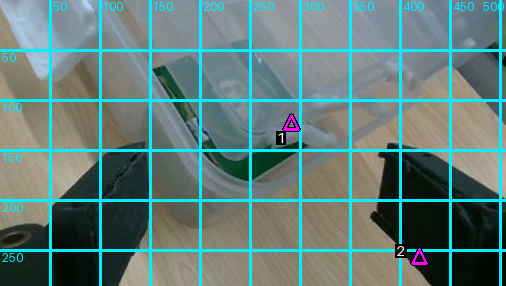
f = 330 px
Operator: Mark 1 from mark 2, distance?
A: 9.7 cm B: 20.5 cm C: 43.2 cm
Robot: A
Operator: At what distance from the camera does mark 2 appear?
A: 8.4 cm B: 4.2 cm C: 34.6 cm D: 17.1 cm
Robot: A
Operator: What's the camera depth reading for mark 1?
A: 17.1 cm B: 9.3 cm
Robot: A
